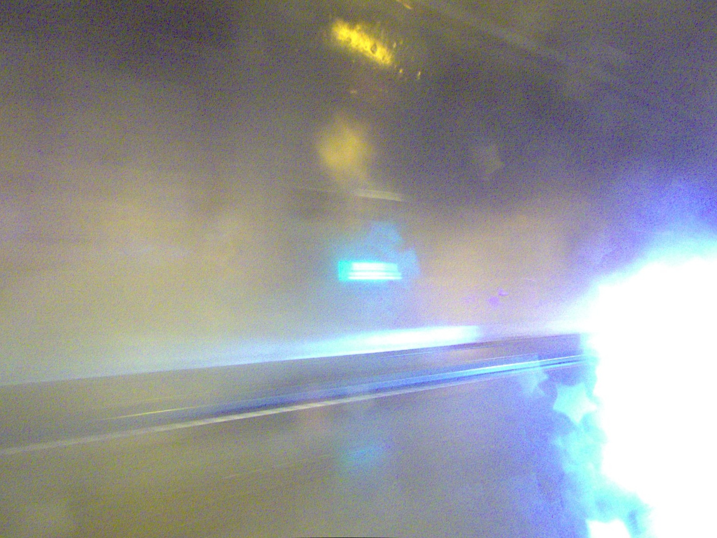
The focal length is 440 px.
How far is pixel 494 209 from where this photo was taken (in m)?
9.11

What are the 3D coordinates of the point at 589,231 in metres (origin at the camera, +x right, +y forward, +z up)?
(5.68, 10.99, 0.88)

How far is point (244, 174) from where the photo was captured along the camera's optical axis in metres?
6.25

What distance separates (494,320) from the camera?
903cm

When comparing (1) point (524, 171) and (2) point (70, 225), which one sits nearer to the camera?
(2) point (70, 225)

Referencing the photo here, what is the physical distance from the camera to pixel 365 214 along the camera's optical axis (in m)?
7.44

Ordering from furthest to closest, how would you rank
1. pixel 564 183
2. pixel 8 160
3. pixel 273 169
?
pixel 564 183 > pixel 273 169 > pixel 8 160

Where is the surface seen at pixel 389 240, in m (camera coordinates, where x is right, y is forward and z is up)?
(0.54, 7.74, 0.49)

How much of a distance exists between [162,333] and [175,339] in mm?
176

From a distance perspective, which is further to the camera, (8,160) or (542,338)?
(542,338)

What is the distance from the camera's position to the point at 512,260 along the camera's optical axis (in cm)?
945

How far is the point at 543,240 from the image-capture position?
1009 cm

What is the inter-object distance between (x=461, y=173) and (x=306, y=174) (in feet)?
10.7

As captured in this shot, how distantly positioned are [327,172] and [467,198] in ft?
10.0

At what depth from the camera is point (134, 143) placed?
5522 mm

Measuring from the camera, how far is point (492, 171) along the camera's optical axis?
8883 mm

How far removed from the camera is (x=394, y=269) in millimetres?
7781

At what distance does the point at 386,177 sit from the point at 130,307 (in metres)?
4.40

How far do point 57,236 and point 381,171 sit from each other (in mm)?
4741

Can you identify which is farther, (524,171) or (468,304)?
(524,171)

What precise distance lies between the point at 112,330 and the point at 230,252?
5.81 feet

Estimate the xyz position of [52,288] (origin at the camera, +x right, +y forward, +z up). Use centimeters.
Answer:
(-360, 512, -22)

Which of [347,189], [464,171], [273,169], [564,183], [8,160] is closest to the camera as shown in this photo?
[8,160]
